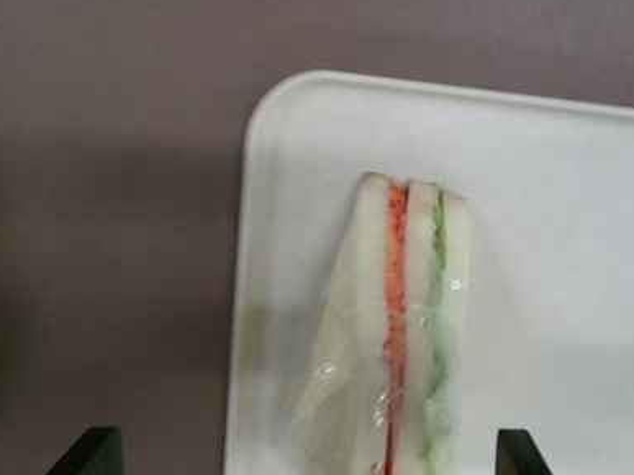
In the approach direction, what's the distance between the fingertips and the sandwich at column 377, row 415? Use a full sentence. Only counting the approach direction, the sandwich at column 377, row 415 is forward of the fingertip plane by 7.0 centimetres.
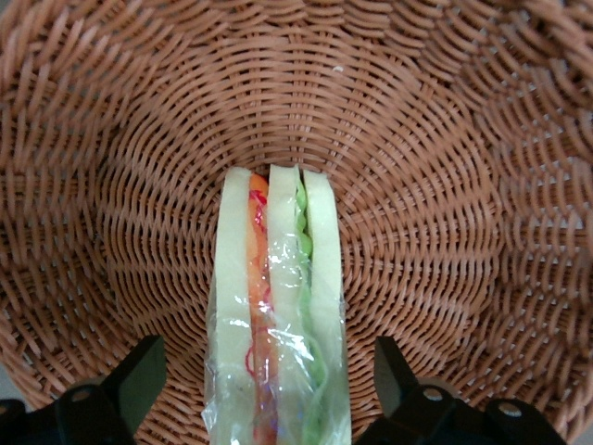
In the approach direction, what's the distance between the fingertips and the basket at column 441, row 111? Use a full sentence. Only counting the approach direction, the basket at column 441, row 111 is forward of the fingertip plane by 2.2 centimetres.
